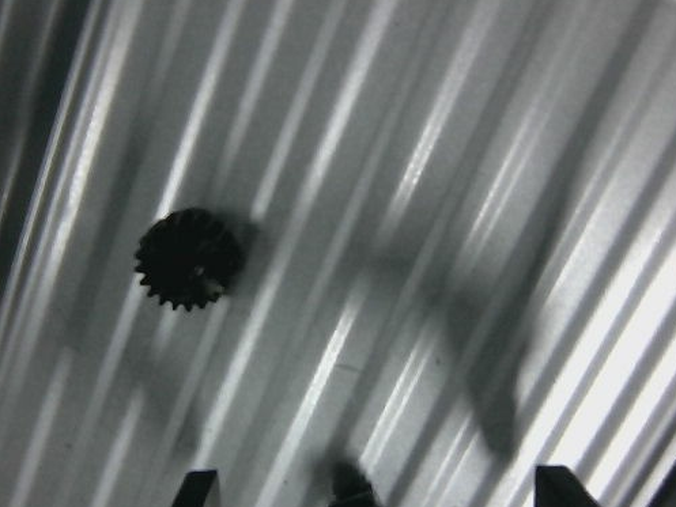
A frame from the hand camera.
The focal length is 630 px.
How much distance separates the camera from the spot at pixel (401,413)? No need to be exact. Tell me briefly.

Roughly 0.16m from the viewpoint.

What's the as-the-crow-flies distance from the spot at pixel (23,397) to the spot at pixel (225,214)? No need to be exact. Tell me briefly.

About 0.07m.

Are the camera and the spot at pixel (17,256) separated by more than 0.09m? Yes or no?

yes

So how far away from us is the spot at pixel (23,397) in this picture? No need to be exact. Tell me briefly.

The depth is 0.16m.

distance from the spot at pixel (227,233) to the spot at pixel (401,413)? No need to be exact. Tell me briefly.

They're about 0.06m apart.

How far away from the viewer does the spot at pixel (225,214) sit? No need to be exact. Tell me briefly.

It's roughly 0.15m from the lens.

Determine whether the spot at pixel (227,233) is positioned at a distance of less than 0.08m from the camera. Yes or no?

no

